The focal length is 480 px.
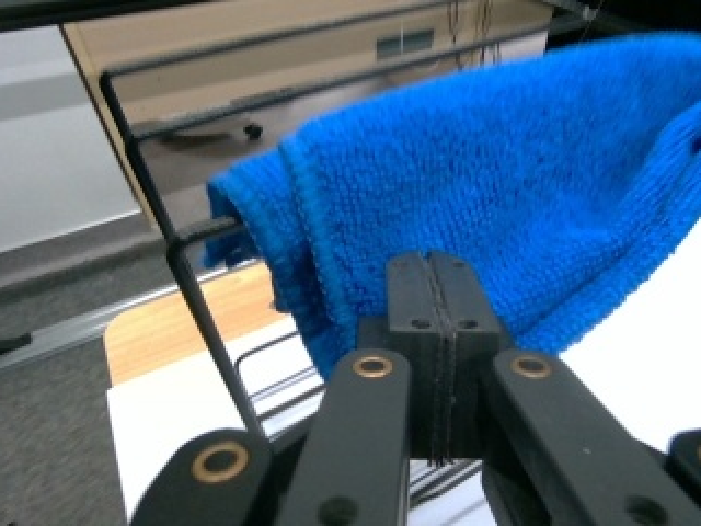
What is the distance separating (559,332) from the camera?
0.436 feet

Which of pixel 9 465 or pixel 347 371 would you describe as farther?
pixel 9 465

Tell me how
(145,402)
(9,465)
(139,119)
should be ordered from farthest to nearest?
1. (139,119)
2. (9,465)
3. (145,402)

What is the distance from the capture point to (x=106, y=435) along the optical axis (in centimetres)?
100.7

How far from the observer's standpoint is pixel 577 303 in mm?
133

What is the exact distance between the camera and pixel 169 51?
1215 mm

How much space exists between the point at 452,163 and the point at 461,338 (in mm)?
64

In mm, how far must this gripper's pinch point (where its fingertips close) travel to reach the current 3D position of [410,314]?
33

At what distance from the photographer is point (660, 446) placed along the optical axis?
0.329 m

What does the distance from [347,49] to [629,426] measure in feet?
4.426

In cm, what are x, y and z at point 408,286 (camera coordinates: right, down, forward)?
(1.1, 0.4, 9.0)

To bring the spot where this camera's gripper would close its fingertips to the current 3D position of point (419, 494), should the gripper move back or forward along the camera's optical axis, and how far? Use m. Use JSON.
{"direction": "forward", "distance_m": 0.202}

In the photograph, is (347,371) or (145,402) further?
(145,402)

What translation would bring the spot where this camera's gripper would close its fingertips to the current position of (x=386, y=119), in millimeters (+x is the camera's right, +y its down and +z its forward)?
(-6, -44, 7)

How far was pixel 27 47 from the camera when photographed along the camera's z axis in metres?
1.050

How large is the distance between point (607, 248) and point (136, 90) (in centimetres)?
133.6

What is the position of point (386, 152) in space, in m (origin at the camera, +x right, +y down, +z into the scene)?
(0.009, -0.028, 0.120)

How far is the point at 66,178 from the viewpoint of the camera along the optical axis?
1252mm

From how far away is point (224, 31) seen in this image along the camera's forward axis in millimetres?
1243

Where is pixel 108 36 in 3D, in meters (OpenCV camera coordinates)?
(-0.564, -0.530, 1.134)

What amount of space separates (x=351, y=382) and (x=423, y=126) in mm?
80

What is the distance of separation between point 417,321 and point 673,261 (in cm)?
49.1

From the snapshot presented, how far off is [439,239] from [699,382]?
369 mm

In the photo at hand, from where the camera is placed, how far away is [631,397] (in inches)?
14.03

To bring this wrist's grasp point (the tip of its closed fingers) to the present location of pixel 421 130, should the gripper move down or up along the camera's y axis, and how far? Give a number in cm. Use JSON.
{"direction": "up", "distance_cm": 4.2}

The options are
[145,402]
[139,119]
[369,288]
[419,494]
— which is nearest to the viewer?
[369,288]

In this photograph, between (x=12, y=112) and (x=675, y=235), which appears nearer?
(x=675, y=235)
